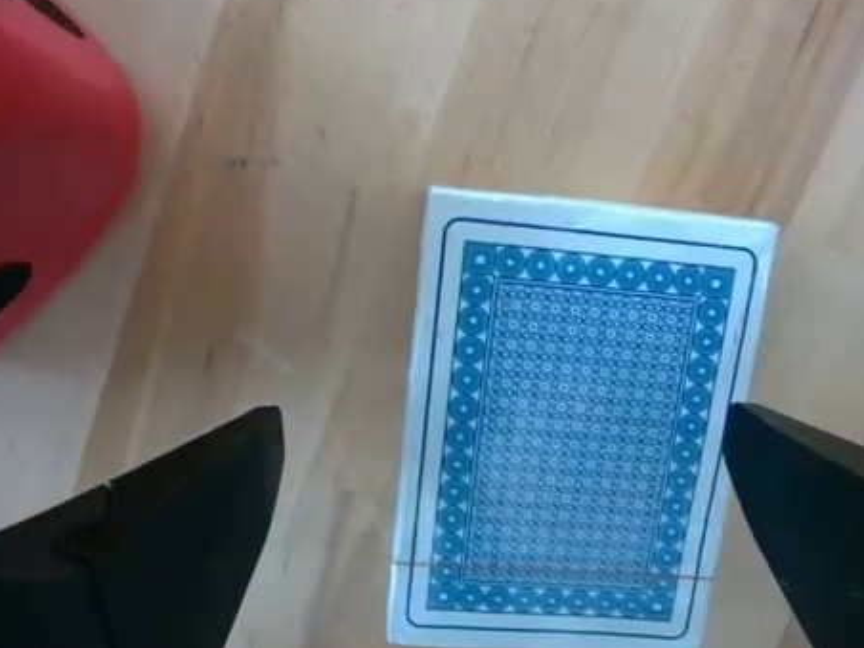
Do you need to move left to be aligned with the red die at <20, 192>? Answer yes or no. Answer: yes
